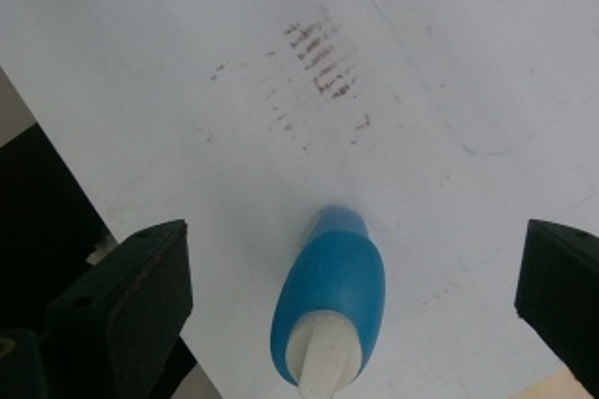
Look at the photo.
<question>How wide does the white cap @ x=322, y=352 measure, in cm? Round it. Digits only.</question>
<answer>3</answer>
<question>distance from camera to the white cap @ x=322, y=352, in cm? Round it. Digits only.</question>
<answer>17</answer>
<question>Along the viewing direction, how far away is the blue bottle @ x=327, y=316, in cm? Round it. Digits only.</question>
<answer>18</answer>
